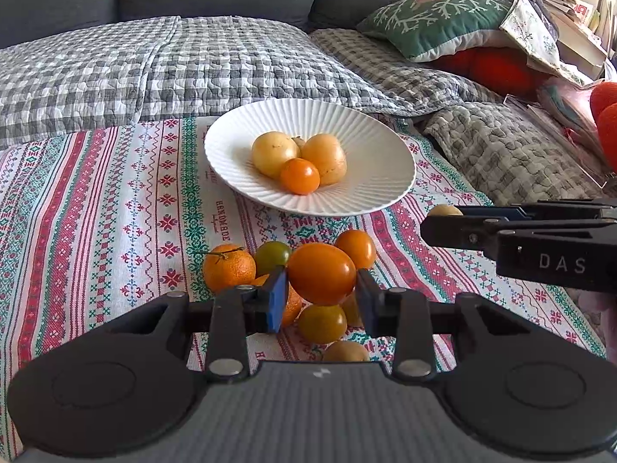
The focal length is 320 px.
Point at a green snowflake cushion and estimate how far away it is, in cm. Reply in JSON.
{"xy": [429, 25], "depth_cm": 51.5}
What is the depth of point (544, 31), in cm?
49.6
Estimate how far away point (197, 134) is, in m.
0.36
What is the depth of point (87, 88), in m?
0.32
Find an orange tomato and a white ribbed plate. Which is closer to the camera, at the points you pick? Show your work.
Orange tomato: pixel (322, 272), depth: about 14.4 cm
White ribbed plate: pixel (381, 171), depth: about 32.4 cm
Compare the depths: 14.4 < 32.4
Closer to the camera: orange tomato
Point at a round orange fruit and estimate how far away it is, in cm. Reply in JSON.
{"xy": [229, 264], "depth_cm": 20.6}
